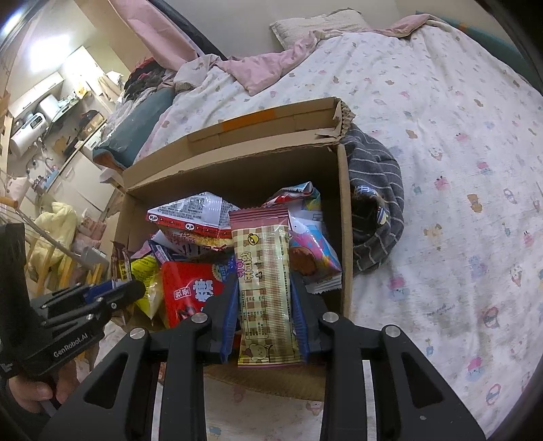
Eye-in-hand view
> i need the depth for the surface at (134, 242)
The surface at (134, 242) sits about 0.262 m away.
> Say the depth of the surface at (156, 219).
Its depth is about 0.154 m.
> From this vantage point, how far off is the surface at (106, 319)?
0.116 m or so.
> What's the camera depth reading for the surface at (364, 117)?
About 0.316 m.
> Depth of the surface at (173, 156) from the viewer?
Approximately 0.343 m.
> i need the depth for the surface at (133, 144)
Close to 0.476 m.
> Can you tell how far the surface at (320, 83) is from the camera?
Depth: 0.432 m.
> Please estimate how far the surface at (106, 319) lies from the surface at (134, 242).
Somewhere around 0.168 m.
